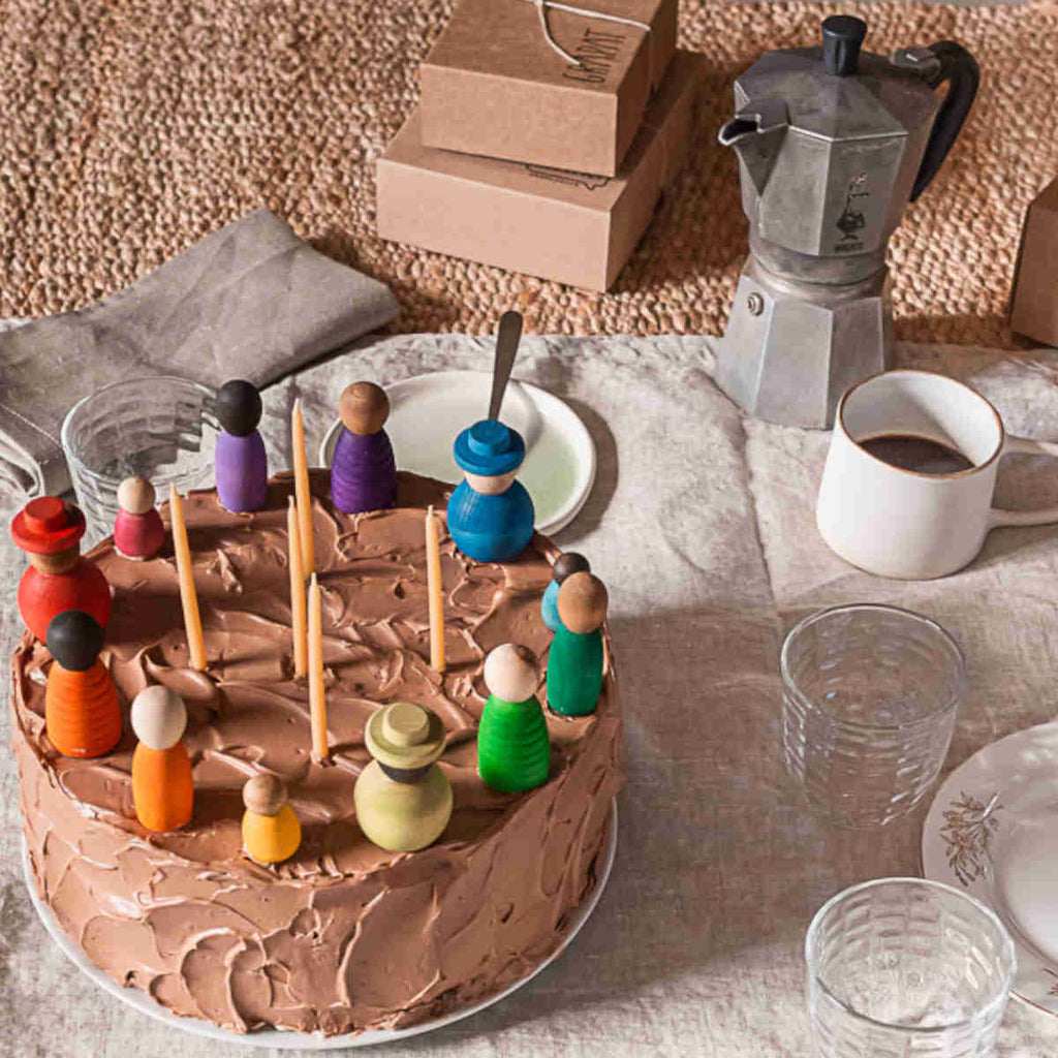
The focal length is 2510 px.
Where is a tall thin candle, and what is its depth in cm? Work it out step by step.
Location: (317, 675)
Edges: (313, 573), (319, 759)
Apparent size = √((319 − 313)² + (759 − 573)²) = 186 px
Real size ≈ 7.2 cm
Depth = focal length × real size / apparent size = 2510 × 7.2 / 186 = 97.2 cm
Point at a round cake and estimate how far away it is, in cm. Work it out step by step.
Location: (257, 721)
Edges: (25, 806), (617, 755)
Apparent size = √((617 − 25)² + (806 − 755)²) = 594 px
Real size ≈ 23.4 cm
Depth = focal length × real size / apparent size = 2510 × 23.4 / 594 = 98.9 cm
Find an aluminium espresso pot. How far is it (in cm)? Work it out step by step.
Location: (829, 210)
Edges: (772, 419), (864, 23)
Apparent size = √((864 − 772)² + (419 − 23)²) = 407 px
Real size ≈ 19.6 cm
Depth = focal length × real size / apparent size = 2510 × 19.6 / 407 = 120.9 cm
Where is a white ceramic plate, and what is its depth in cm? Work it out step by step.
Location: (302, 1037)
Edges: (112, 995), (568, 943)
Apparent size = √((568 − 112)² + (995 − 943)²) = 459 px
Real size ≈ 18.2 cm
Depth = focal length × real size / apparent size = 2510 × 18.2 / 459 = 99.5 cm
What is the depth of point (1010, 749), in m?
1.11
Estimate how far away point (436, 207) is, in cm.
139.2
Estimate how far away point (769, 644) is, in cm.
117.1
